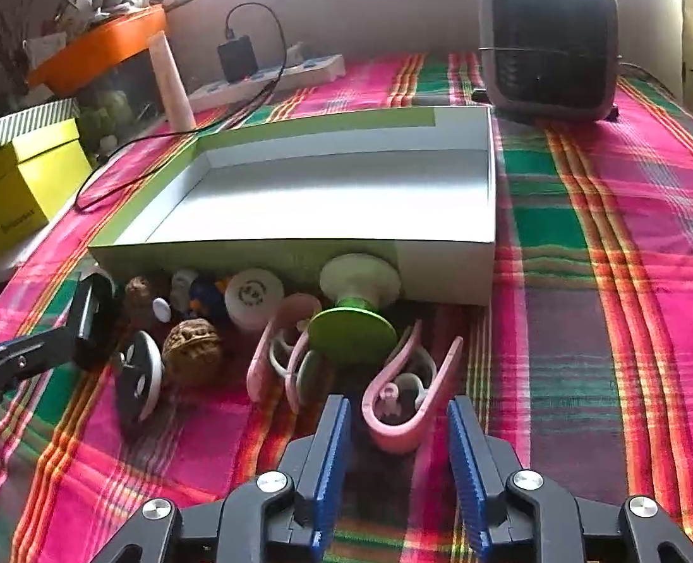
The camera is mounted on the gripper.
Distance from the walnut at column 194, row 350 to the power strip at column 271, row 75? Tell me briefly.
They're about 47 centimeters apart.
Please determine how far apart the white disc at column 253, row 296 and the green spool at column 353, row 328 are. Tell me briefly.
It comes to 5 centimeters.
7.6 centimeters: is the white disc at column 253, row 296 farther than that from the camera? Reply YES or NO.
YES
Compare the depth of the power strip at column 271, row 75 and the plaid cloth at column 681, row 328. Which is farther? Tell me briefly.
The farther one is the power strip.
